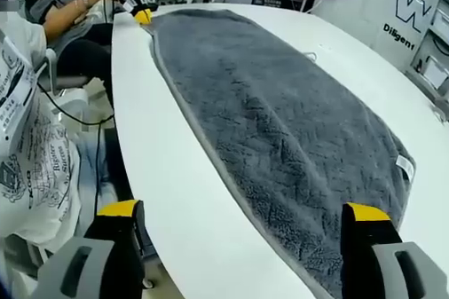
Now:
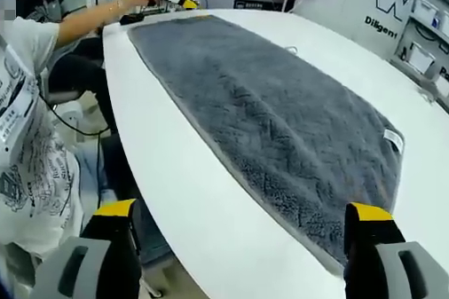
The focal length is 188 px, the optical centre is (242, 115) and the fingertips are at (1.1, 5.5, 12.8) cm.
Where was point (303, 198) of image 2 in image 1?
[307, 232]
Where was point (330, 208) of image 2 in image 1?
[333, 240]
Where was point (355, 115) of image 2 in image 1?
[370, 137]
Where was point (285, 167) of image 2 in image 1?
[292, 194]
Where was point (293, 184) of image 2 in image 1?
[299, 215]
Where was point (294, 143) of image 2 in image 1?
[305, 168]
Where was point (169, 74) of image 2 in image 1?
[180, 76]
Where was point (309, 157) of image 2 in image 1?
[319, 185]
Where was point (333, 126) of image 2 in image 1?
[346, 148]
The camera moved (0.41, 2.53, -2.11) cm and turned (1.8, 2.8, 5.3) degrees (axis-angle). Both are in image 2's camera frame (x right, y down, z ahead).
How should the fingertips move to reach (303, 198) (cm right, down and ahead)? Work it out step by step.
In image 1: (307, 232)
Lens distortion: too large to triangulate
Estimated depth: about 16.7 cm
Right of the camera: about 6.0 cm
Down from the camera: about 8.2 cm
From the fingertips = (right, down, depth) - fingertips = (6.0, 8.2, 16.7) - (1.1, 5.5, 12.8) = (4.9, 2.7, 3.9) cm
Between the fingers? no
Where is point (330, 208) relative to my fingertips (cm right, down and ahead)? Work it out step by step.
In image 1: (333, 240)
Lens distortion: too large to triangulate
Estimated depth: about 16.0 cm
Right of the camera: about 9.0 cm
Down from the camera: about 9.4 cm
From the fingertips = (right, down, depth) - fingertips = (9.0, 9.4, 16.0) - (1.1, 5.5, 12.8) = (7.9, 3.9, 3.2) cm
Between the fingers? no
